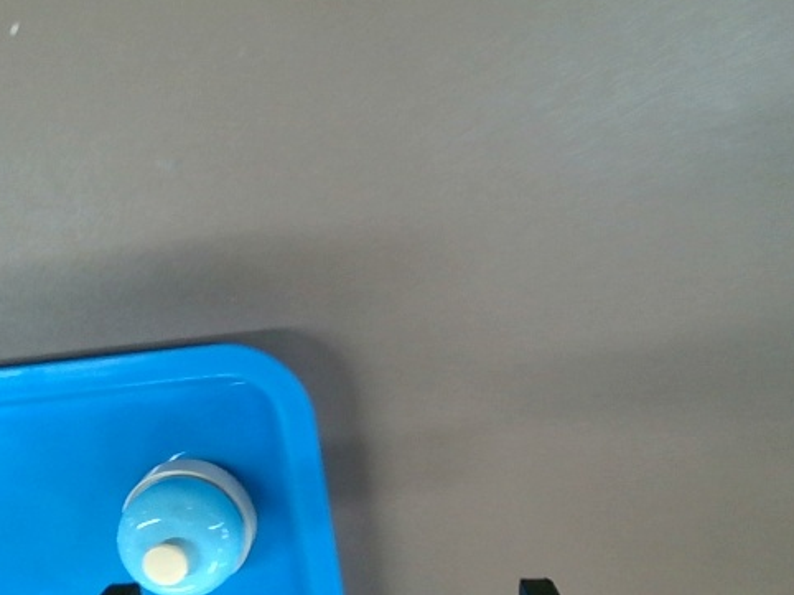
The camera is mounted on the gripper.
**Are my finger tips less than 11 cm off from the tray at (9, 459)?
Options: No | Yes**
No

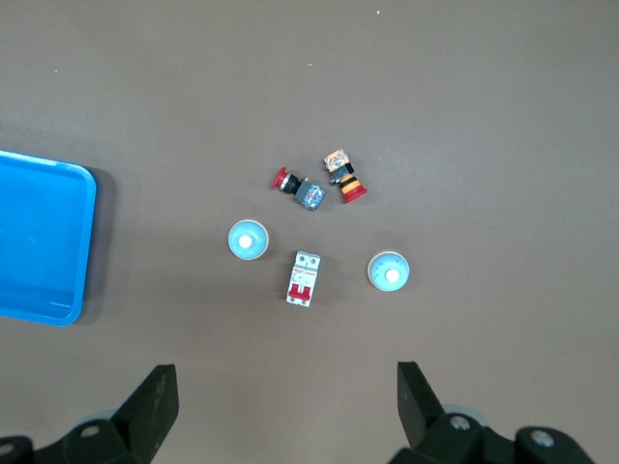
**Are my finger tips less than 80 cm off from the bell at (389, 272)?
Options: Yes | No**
Yes

